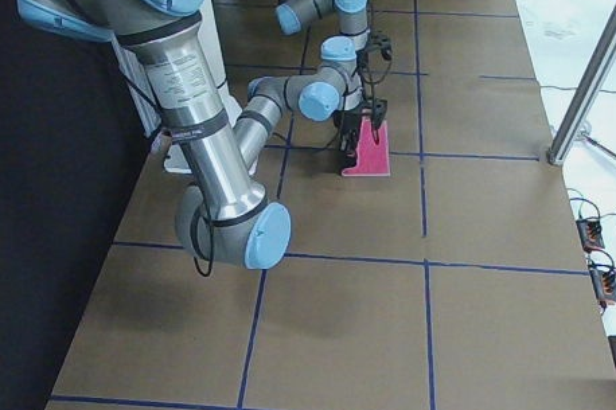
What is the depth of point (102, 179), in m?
1.400
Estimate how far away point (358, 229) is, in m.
1.306
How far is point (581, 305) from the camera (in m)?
1.168
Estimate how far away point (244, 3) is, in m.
1.971
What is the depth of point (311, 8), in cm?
130.3
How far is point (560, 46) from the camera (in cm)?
198.5
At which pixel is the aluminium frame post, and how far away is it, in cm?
(601, 70), 117.6 cm
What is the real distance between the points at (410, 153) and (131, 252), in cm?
82.9
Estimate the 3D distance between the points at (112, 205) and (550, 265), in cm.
122.5
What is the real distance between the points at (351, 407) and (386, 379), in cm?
9.9
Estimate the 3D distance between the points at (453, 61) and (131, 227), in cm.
123.2
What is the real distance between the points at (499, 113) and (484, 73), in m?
0.219
